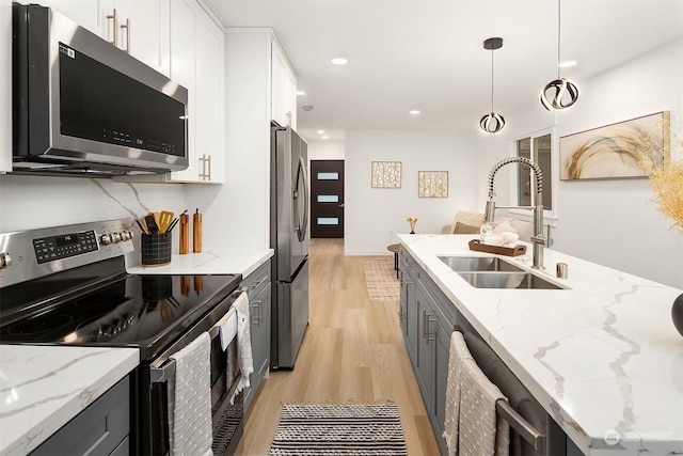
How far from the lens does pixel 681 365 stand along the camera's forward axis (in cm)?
86

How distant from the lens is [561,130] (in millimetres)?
4926

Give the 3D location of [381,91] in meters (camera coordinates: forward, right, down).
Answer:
(4.73, 0.47, -1.62)

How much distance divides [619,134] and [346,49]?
9.13ft

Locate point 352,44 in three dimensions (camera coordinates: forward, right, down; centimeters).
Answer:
(318, 9, -146)

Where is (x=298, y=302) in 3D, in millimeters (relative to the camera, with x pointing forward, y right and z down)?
(3092, -334, 578)

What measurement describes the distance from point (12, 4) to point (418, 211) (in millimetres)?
7323

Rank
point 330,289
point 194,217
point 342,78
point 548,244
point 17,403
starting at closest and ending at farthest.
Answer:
point 17,403
point 548,244
point 194,217
point 342,78
point 330,289

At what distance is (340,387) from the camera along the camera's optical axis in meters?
2.60

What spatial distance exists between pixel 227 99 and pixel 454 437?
2.45 m

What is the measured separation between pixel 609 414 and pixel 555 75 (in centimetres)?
424

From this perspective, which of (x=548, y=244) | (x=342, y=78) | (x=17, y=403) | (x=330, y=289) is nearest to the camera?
(x=17, y=403)

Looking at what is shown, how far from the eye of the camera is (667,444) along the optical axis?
623 mm

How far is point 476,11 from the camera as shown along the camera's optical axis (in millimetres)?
2605

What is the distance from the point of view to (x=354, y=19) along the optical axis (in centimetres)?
273

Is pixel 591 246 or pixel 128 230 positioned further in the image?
pixel 591 246

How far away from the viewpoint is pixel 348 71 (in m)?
3.91

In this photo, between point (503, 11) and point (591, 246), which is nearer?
point (503, 11)

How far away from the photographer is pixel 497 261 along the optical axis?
92.3 inches

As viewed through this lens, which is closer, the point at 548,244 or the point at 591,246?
the point at 548,244

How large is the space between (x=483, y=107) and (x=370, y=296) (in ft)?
10.3

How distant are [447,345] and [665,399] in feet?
3.04

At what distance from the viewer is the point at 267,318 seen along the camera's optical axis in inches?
101
